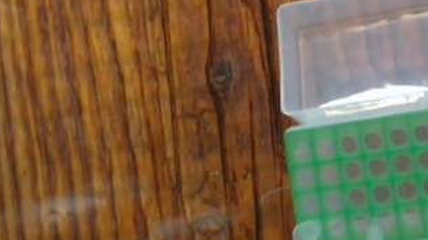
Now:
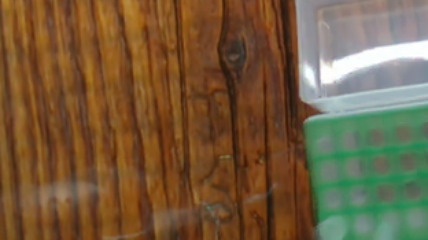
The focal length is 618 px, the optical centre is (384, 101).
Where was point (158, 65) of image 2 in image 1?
[149, 87]
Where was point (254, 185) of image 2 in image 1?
[242, 199]
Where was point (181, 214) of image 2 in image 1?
[174, 227]
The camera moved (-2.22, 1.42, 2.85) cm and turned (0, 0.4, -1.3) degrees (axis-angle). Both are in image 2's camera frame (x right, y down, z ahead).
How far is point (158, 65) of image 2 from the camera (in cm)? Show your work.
Match in image 1: (149, 87)
Lens distortion: small
Without the rotation = (149, 87) rotated by (0, -0.4, 1.3) degrees = (144, 82)
Parallax in y = 82 - 65 = 17 px
Pixels from centre = 82 - 101 = -19 px
Depth = (focal length * move down - pixels from centre * move ahead) / parallax = (618 * 1.42 - (-19) * 2.85) / 17 = (877.56 - (-54.15)) / 17 = 931.71 / 17 = 54.8 cm
